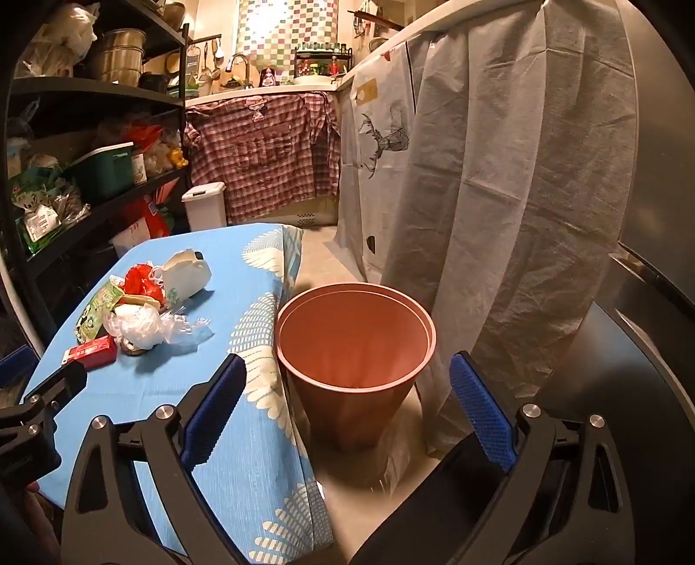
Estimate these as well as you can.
Going by depth from the camera, is the spot at pixel (255,134) the nearer one relative to the spot at pixel (154,98)? Return JSON.

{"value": false}

Need to know the nearer one: the spot at pixel (312,410) or the spot at pixel (236,131). Return JSON.

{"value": "spot at pixel (312,410)"}

Is the spot at pixel (150,225) more in the foreground than the spot at pixel (137,364)? Return JSON.

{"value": false}

